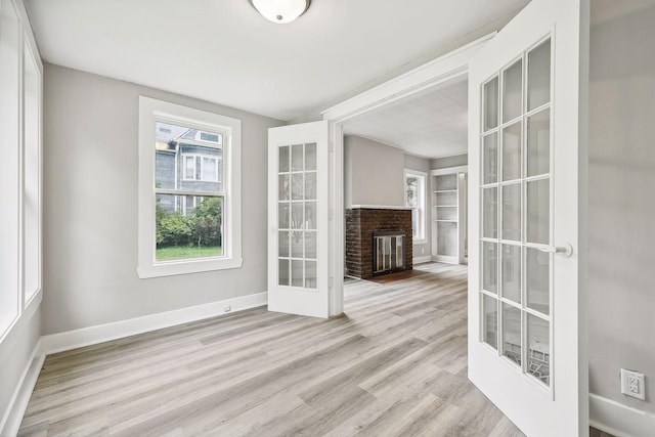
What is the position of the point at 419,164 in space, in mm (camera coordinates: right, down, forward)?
(2272, -1345, 7176)

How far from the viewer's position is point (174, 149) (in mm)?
3178

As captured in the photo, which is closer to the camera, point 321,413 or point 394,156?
point 321,413

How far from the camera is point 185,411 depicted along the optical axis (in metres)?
1.70

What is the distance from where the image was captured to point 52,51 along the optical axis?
2268 millimetres

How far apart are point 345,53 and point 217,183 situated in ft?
6.75

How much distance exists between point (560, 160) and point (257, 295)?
3337mm

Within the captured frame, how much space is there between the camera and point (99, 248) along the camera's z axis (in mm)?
2656

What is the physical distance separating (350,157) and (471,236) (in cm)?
381

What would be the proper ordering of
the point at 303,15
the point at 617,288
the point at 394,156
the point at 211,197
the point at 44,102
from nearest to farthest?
the point at 617,288, the point at 303,15, the point at 44,102, the point at 211,197, the point at 394,156

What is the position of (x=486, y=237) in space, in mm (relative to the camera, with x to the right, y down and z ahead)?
(986, 120, 1792)

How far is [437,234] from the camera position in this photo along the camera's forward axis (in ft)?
24.6

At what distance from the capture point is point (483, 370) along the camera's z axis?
1.82 metres

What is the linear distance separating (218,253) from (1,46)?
2402mm

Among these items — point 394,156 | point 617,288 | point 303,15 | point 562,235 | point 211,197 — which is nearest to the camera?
point 562,235

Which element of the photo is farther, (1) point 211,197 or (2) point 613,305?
(1) point 211,197

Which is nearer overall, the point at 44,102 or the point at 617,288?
the point at 617,288

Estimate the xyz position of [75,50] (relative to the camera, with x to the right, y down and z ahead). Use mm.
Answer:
(-1972, -1312, 2262)

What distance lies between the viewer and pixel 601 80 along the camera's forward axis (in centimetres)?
157

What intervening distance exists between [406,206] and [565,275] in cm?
562

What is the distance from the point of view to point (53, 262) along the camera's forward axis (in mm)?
2445

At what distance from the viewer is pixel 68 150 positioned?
2.51m

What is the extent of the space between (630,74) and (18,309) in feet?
11.8
